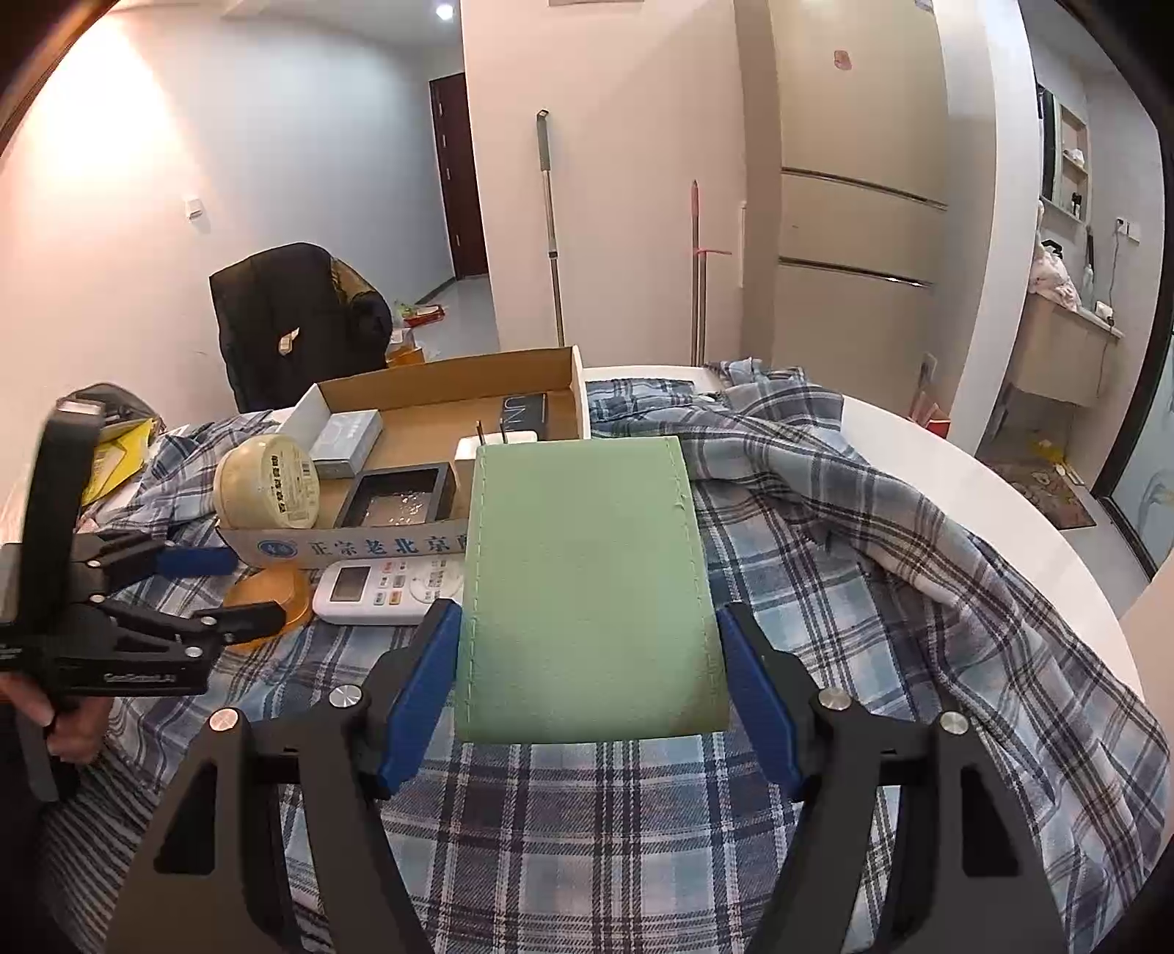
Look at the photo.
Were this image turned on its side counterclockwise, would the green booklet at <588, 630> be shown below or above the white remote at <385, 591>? above
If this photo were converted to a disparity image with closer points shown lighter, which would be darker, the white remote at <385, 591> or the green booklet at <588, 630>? the white remote
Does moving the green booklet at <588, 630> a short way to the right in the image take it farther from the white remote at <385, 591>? yes
